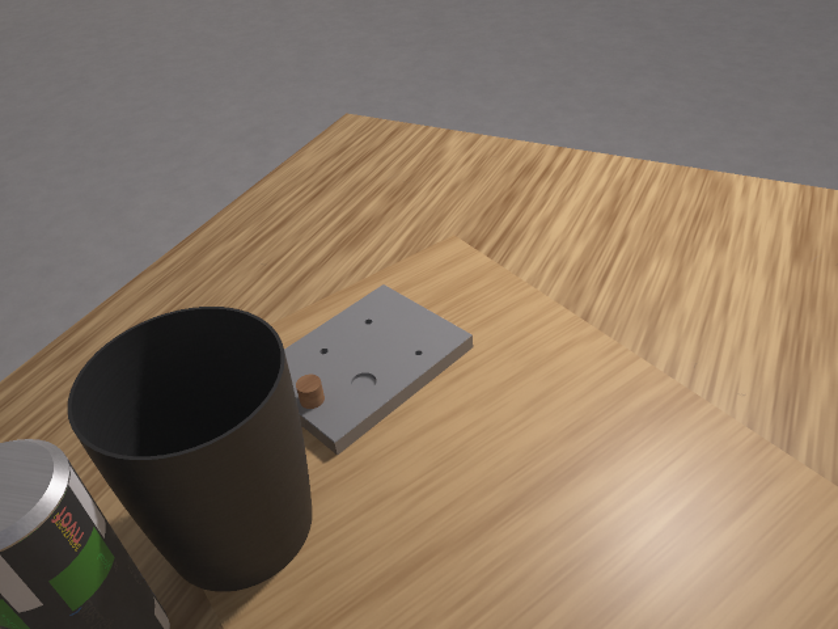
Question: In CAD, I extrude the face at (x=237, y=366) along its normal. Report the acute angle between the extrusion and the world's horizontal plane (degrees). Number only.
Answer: 3

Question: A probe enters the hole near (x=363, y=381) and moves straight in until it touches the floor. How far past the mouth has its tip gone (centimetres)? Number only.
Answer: 0.3

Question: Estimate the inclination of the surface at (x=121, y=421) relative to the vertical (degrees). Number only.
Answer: 2

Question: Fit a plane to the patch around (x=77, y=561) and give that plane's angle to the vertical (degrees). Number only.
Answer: 0

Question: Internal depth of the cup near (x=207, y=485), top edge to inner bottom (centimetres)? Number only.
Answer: 11.2

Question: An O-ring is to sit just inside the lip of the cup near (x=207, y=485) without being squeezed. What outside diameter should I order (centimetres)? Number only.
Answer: 9.3

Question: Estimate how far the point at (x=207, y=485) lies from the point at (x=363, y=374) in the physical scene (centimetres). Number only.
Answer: 17.7

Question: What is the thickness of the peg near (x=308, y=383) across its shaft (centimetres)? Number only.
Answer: 1.6

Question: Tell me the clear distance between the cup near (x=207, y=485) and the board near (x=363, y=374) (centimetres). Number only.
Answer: 2.6

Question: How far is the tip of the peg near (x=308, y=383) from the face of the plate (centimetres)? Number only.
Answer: 1.5

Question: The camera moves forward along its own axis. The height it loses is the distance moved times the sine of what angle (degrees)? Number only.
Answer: 40

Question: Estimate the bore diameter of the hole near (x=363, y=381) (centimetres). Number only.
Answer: 1.7

